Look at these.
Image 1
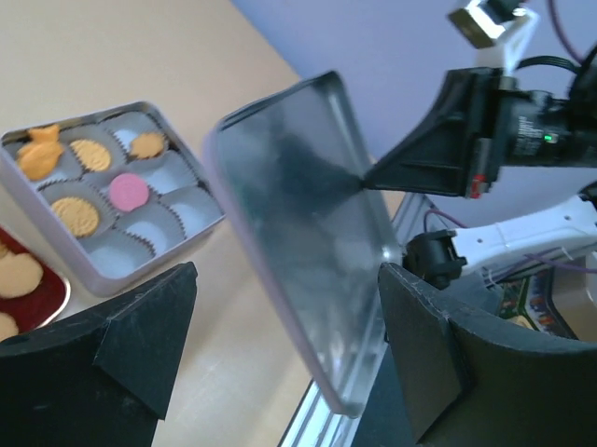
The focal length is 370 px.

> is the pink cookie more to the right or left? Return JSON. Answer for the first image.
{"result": "left"}
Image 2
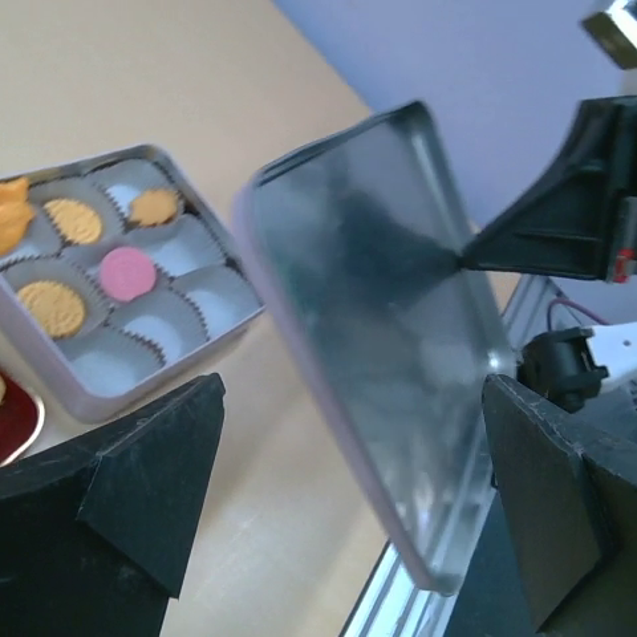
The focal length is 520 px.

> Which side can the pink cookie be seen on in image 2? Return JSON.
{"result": "left"}
